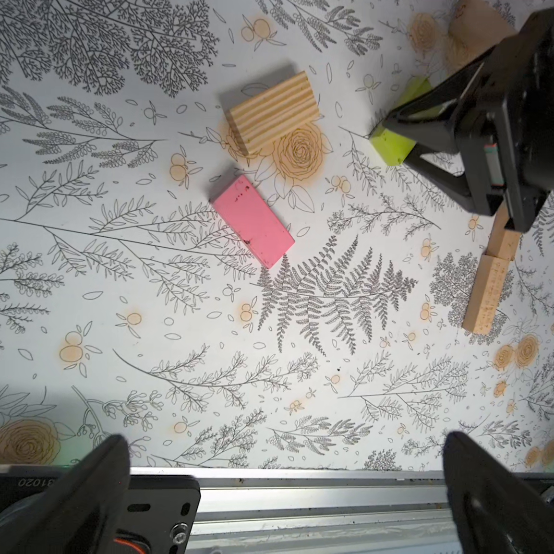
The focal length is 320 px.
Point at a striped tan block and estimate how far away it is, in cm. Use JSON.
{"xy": [273, 111], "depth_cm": 21.5}
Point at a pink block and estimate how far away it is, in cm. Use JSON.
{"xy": [251, 220], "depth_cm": 22.4}
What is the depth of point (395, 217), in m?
0.285
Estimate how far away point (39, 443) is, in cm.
21.5
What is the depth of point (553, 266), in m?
0.379
